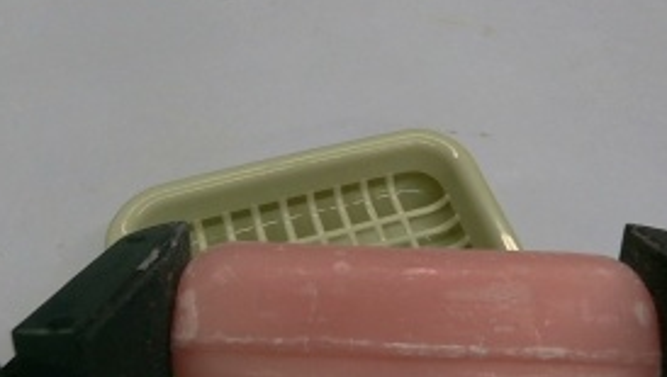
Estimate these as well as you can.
Operator: When you look at this picture and think about how far things are from the camera, which would you say is nearer, the spot at (23, 59) or the soap dish at (310, 190)?
Robot: the soap dish at (310, 190)
Operator: Estimate the distance between the camera and the spot at (139, 152). A rough figure will do.
Robot: 9in
Operator: Are the camera and the spot at (517, 113) less than 6in apart?
Robot: no
